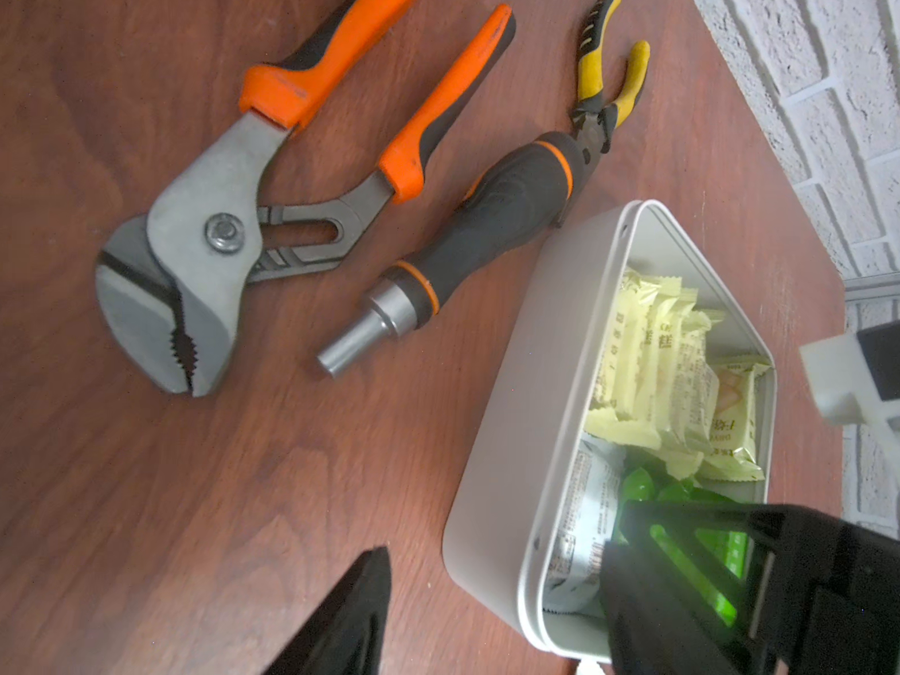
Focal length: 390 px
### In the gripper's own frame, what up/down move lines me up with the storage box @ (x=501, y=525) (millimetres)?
down 37

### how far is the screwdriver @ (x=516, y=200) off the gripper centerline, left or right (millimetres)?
right 7

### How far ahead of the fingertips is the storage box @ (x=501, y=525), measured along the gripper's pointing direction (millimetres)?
37

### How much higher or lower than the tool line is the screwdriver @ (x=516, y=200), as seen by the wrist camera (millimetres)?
up 63

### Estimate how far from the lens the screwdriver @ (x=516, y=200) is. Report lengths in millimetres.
164

